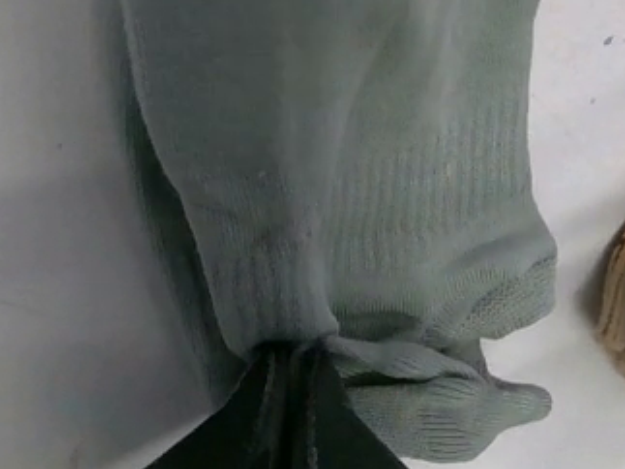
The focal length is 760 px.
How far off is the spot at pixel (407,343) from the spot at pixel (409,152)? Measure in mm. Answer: 40 mm
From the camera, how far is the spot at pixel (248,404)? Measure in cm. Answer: 10.9 cm
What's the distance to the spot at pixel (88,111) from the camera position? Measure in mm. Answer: 112 mm
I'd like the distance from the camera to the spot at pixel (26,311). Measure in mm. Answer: 121 mm
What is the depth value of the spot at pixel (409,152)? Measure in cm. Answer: 14.2 cm
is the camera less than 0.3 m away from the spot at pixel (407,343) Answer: Yes
